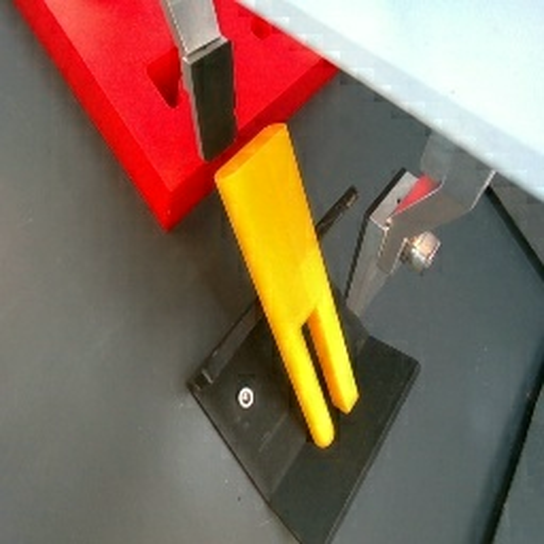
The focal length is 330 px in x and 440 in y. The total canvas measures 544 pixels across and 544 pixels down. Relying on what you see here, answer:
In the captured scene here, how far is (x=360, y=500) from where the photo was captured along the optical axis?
0.235 m

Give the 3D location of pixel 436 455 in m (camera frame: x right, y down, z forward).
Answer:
(0.137, 0.111, 0.263)

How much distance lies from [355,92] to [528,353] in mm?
255

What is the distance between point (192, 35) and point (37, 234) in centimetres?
14.4

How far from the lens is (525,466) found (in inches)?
10.70

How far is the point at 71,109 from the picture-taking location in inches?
9.00

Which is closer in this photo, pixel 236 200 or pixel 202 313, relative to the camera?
pixel 236 200

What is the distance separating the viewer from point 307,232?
0.171 metres

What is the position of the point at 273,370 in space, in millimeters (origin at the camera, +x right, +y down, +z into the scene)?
(5, 51, 227)

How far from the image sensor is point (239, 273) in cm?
24.2

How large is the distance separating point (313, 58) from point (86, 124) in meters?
0.167

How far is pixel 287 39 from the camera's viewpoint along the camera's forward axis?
0.783 ft

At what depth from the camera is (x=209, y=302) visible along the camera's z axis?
230 mm

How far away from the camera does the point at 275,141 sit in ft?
0.490

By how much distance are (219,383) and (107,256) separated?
96mm

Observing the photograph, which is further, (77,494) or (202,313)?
(202,313)

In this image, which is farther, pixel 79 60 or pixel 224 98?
pixel 79 60

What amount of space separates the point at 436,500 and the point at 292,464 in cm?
12.7

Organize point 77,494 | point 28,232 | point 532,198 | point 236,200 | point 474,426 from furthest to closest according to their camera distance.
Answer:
point 532,198 > point 474,426 > point 28,232 > point 77,494 > point 236,200

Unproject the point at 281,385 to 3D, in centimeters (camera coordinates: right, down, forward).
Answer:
(1.1, 5.9, 22.7)

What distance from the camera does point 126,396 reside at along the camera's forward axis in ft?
0.660

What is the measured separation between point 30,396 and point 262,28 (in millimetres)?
235

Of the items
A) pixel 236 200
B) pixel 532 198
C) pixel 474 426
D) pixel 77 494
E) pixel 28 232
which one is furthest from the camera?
pixel 532 198
